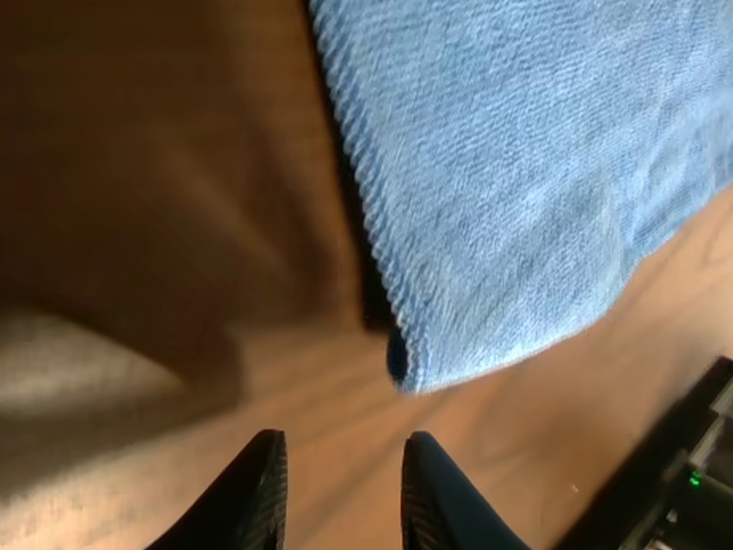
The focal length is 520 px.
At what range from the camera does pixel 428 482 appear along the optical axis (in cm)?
7.3

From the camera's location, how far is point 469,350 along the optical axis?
0.135m

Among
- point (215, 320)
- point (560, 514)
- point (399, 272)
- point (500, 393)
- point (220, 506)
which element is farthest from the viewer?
point (560, 514)

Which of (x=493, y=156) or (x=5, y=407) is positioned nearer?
(x=5, y=407)

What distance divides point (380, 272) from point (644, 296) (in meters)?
0.211

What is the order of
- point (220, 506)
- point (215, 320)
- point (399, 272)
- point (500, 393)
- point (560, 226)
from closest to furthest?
point (220, 506)
point (215, 320)
point (399, 272)
point (560, 226)
point (500, 393)

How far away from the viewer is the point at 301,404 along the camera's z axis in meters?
0.115

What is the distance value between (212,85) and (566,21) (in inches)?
3.83

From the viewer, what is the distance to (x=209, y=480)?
0.104 meters

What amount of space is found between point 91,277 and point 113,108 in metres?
0.024

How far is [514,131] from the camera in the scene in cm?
12.9

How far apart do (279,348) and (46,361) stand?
1.69 inches

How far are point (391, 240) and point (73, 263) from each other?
6.1 centimetres

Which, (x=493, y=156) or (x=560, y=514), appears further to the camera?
(x=560, y=514)

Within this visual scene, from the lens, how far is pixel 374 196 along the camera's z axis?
0.103 meters

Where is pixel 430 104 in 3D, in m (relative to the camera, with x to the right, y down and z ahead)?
(0.013, -0.035, 0.106)

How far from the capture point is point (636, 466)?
1.325 feet

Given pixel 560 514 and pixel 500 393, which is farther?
pixel 560 514

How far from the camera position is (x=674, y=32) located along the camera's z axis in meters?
0.177

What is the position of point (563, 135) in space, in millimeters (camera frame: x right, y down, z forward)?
(55, -39, 147)

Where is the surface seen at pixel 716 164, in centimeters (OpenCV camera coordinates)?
(16.7, -5.3, 25.3)

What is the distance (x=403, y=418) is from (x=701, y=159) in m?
0.192

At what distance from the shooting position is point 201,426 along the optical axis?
97 millimetres
